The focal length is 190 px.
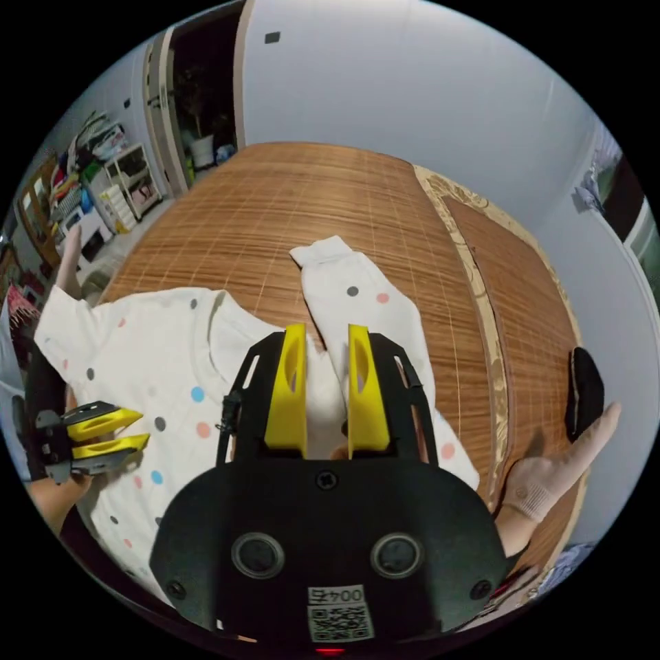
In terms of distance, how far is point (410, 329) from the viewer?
27.6 centimetres

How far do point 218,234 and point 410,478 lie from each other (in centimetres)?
50.8

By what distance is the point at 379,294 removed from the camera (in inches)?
12.75

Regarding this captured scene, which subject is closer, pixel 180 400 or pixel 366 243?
pixel 180 400

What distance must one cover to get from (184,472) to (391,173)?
3.612ft

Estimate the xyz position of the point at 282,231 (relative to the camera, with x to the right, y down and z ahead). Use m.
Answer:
(-0.110, -0.230, 0.385)

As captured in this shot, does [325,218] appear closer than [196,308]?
No

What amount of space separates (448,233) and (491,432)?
21.22 inches

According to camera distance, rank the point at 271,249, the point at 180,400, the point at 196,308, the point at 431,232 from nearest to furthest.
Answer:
the point at 180,400
the point at 196,308
the point at 271,249
the point at 431,232

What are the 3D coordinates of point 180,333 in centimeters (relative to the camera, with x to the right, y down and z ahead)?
(-24.7, -0.2, 25.7)

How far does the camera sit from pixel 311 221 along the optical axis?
16.14 inches

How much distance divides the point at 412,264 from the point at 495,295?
260 mm

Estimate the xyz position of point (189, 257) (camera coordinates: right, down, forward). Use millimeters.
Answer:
(-306, -166, 327)

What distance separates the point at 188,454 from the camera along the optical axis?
7.49 inches

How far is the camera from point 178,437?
19.7cm

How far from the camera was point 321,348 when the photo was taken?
27.9cm

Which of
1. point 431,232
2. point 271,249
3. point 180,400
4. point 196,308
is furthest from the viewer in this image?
point 431,232

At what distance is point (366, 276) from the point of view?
0.338 meters

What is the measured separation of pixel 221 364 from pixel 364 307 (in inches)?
9.35

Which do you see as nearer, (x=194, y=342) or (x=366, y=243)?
(x=194, y=342)

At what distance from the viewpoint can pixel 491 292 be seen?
397mm

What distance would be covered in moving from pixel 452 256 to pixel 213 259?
0.568m

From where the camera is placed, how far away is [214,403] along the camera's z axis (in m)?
0.227
